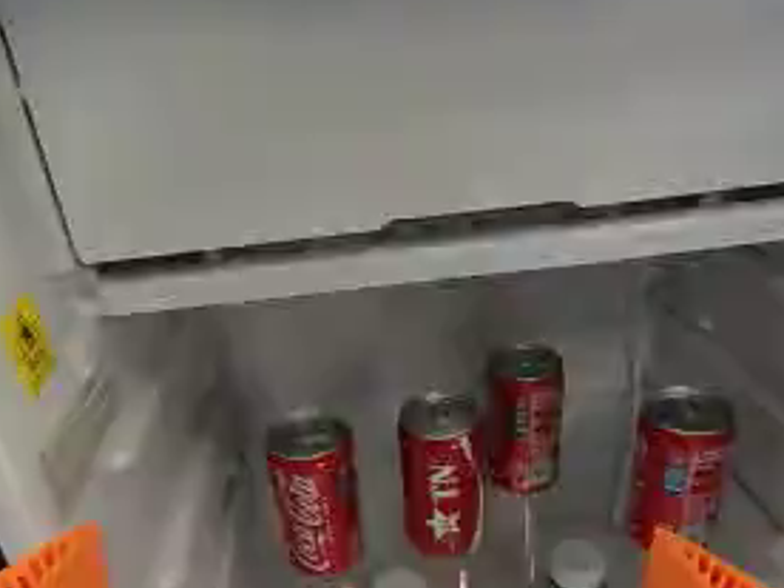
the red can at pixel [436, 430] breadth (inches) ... 2.0
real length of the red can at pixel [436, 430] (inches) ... 4.4
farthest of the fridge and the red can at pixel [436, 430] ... red can
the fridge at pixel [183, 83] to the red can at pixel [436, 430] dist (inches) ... 10.0
